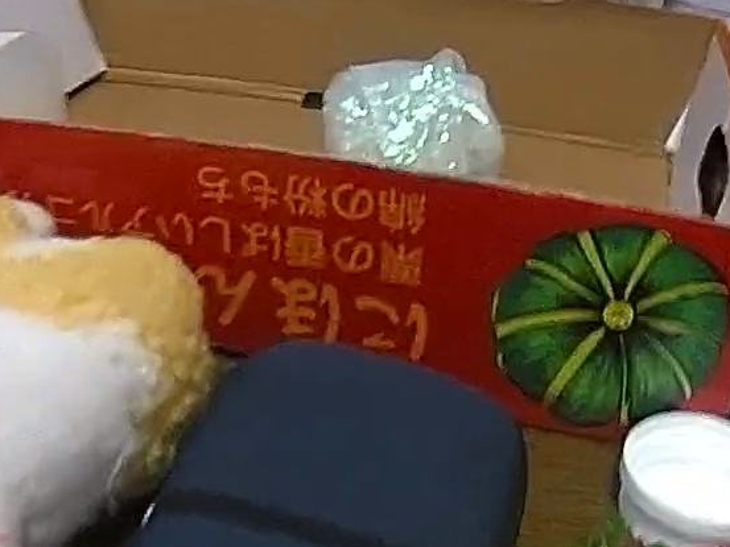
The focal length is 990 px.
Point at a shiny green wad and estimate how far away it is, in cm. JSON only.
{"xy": [415, 116], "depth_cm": 31.3}
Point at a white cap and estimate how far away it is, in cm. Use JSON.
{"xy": [701, 475], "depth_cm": 22.4}
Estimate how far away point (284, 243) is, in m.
0.250
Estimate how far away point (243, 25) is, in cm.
46.0
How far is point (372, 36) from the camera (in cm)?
44.5
